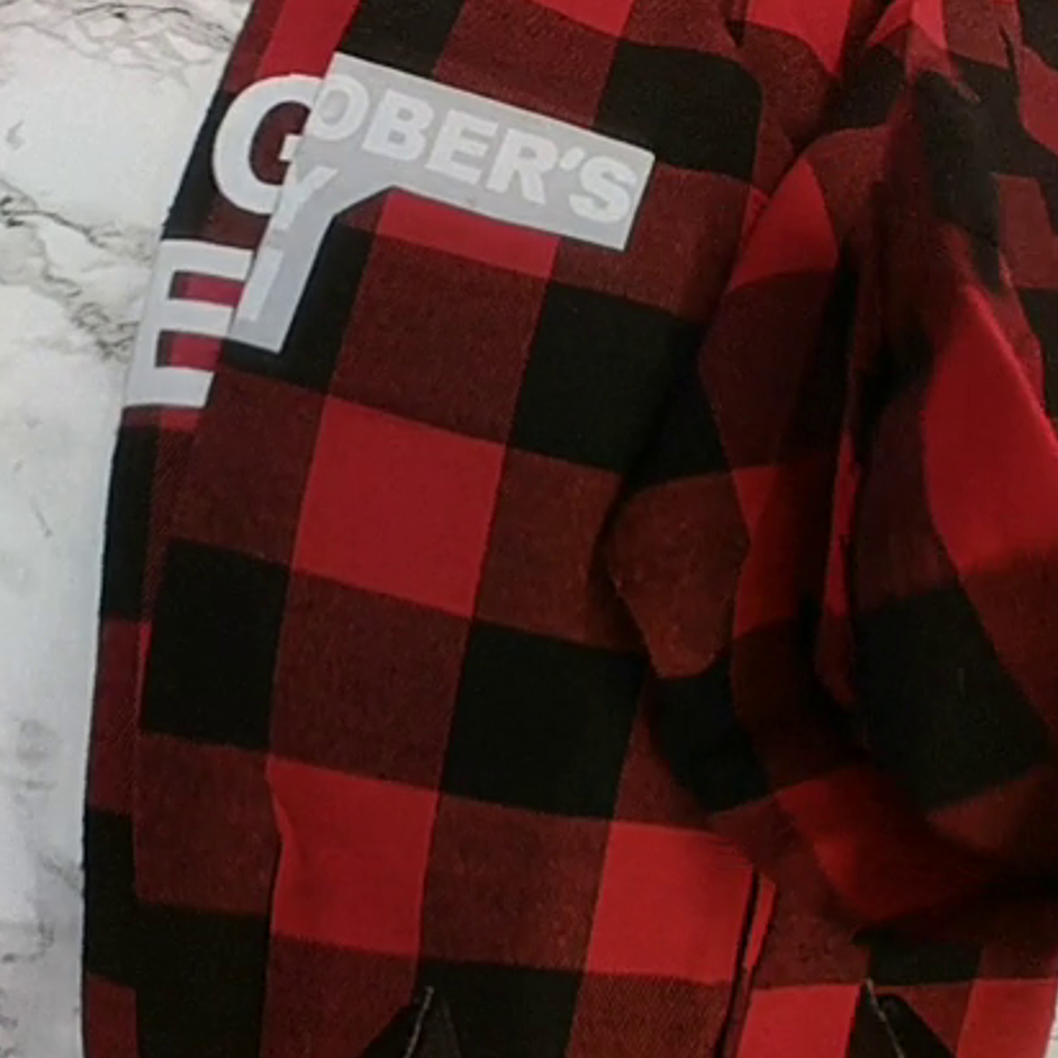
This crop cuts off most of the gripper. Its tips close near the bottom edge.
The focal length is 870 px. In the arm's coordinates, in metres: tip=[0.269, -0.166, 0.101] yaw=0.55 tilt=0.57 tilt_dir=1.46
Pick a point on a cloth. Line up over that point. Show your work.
Cloth: pixel (638, 653)
Going straight down, the gripper lands at: (500, 850)
Offset right in the picture ≈ 0.030 m
Offset up in the picture ≈ 0.041 m
Picture right, in the arm's axes = (cos(yaw), sin(yaw)) = (cos(0.55), sin(0.55)) = (0.853, 0.523)
Picture up, in the arm's axes = (-sin(yaw), cos(yaw)) = (-0.523, 0.853)
Move = offset right × picture right + offset up × picture up = 0.030 × (0.853, 0.523) + 0.041 × (-0.523, 0.853) = (0.004, 0.051) m
Goal = tip + move = (0.269, -0.166) + (0.004, 0.051) = (0.273, -0.115) m
Length of the move = √(0.004² + 0.051²) = 0.051 m
Lined up before moving (within 0.02 m)? 0.051 ≥ 0.02, so no
